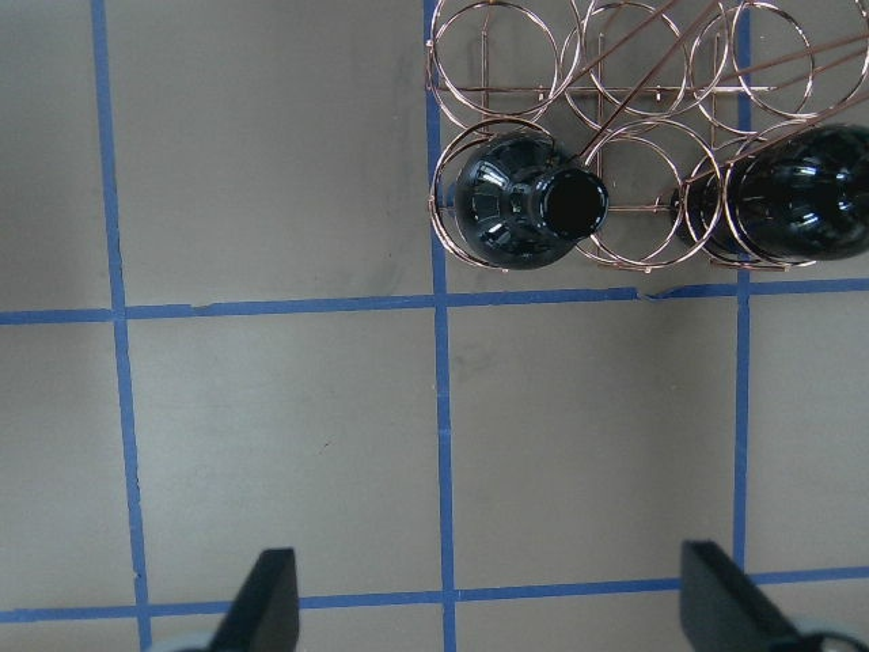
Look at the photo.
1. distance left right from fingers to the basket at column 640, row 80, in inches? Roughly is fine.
right by 5 in
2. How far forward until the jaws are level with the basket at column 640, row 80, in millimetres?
332 mm
